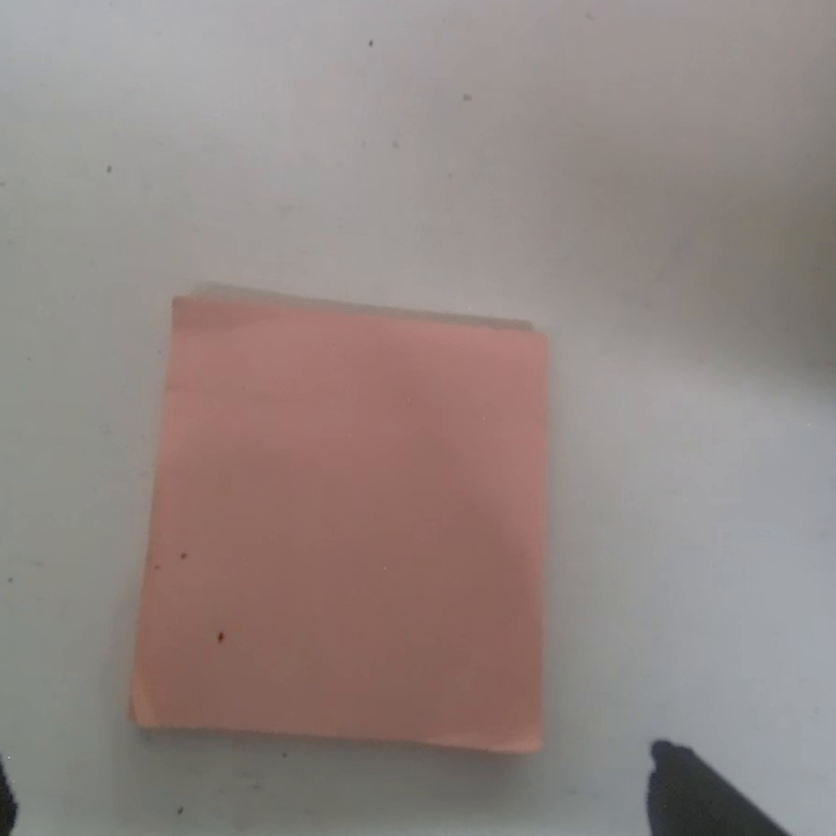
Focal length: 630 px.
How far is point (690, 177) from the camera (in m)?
0.14
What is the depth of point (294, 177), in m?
0.13
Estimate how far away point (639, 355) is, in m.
0.13
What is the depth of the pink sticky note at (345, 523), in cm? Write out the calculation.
True span: about 7.6 cm
Endpoints: (152, 510), (543, 537)
Span in pixels = sqrt((543 - 152)^2 + (537 - 510)^2) = 392 px
Depth = focal length * true span / span in pixels = 630 * 7.6 / 392 = 12.2 cm
